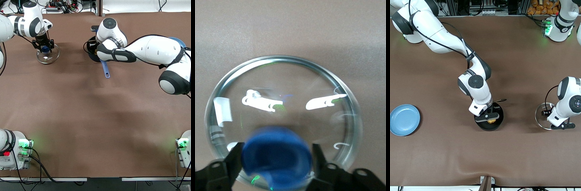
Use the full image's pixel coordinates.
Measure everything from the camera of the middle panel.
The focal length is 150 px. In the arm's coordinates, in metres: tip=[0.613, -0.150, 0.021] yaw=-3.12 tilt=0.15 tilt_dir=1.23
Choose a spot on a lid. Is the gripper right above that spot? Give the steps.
Lid: at (282, 119)
Spot straight below the gripper: (278, 155)
Error right in the image ≈ 0.005 m
Error up in the image ≈ 0.033 m
Image right, in the arm's axes = (cos(yaw), sin(yaw)) = (cos(-3.12), sin(-3.12)) = (-1.000, -0.022)
Image up, in the arm's axes = (-sin(yaw), cos(yaw)) = (0.022, -1.000)
Move = error right × image right + error up × image up = 0.005 × (-1.000, -0.022) + 0.033 × (0.022, -1.000) = (-0.004, -0.033) m
Goal = tip + move = (0.613, -0.150) + (-0.004, -0.033) = (0.609, -0.183) m
Distance to move = √((-0.004)² + (-0.033)²) = 0.033 m
Lined up (within 0.02 m)? 0.033 ≥ 0.02, so no
